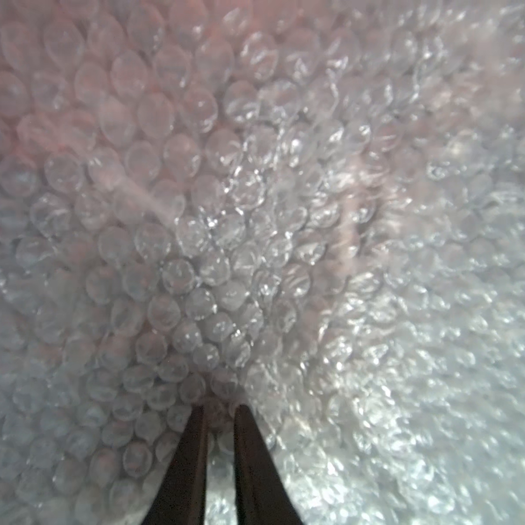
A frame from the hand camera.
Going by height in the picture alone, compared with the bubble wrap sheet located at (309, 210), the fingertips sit lower.
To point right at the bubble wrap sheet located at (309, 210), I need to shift 0.028 m right and 0.058 m up.
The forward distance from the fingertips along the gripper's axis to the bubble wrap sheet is 0.027 m.
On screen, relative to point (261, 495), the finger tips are higher.
